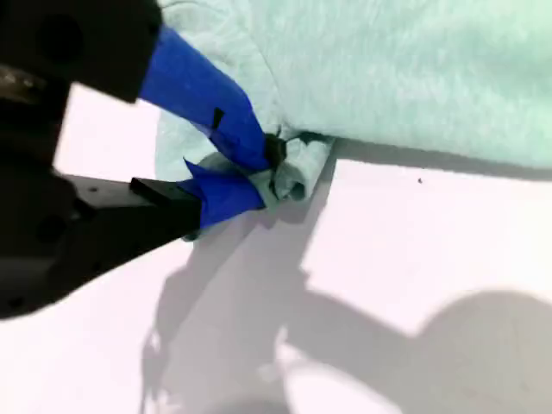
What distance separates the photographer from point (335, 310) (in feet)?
0.305

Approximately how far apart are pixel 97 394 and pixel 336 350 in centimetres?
12.3

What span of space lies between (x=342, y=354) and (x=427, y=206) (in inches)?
1.75

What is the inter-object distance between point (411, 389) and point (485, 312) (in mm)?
25

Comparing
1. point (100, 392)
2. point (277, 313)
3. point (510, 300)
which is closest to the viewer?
point (510, 300)

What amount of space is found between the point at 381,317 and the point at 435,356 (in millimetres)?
13

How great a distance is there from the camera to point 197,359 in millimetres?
122

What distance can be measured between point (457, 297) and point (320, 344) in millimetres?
37

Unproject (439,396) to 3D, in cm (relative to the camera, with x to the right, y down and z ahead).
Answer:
(2.9, 4.4, 7.7)

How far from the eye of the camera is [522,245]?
6.9 centimetres

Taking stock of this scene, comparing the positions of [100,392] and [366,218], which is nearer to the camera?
[366,218]

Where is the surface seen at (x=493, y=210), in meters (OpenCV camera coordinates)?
(0.038, 0.002, 0.072)

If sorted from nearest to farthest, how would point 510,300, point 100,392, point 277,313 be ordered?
point 510,300 < point 277,313 < point 100,392

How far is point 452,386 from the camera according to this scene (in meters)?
0.076

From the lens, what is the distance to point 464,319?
0.244 ft

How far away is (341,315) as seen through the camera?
0.092m

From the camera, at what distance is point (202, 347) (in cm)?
12.1

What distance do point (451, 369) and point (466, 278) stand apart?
0.067 feet

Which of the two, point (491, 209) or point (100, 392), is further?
point (100, 392)

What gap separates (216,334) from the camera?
4.62 inches

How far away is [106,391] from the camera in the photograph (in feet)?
0.505

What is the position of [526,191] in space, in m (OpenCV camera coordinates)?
(0.042, -0.002, 0.070)

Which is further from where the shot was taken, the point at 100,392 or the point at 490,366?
the point at 100,392
